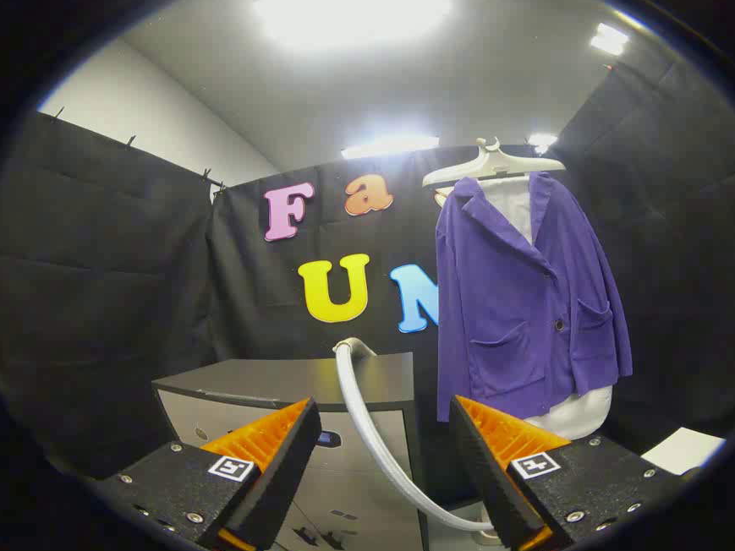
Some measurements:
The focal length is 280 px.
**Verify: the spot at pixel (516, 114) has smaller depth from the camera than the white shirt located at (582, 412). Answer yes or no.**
No.

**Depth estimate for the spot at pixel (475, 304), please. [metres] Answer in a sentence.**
Looking through the camera, the spot at pixel (475, 304) is about 0.505 m away.

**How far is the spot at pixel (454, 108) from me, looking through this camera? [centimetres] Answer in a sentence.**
The camera sees the spot at pixel (454, 108) at a depth of 214.3 cm.

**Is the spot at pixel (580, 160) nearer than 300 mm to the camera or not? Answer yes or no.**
No.

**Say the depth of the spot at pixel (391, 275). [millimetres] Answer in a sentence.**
The spot at pixel (391, 275) has a depth from the camera of 1132 mm.

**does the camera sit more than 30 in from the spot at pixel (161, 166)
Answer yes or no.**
Yes.

